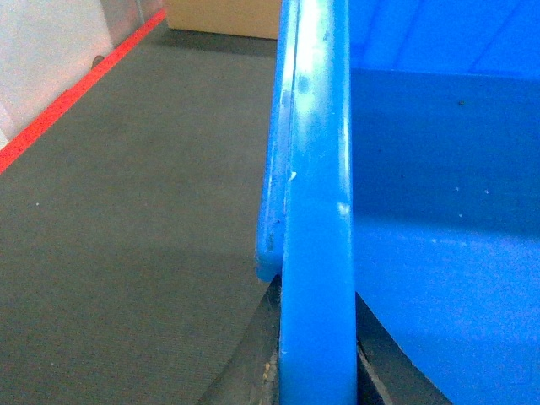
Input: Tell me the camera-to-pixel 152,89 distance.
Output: about 30.7 inches
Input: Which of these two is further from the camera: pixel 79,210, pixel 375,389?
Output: pixel 79,210
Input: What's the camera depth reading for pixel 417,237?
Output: about 9.9 inches
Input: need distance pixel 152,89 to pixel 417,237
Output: about 28.4 inches
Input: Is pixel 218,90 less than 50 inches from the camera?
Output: yes
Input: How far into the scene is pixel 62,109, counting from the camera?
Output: about 28.0 inches
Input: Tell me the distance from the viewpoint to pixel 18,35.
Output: about 25.5 inches
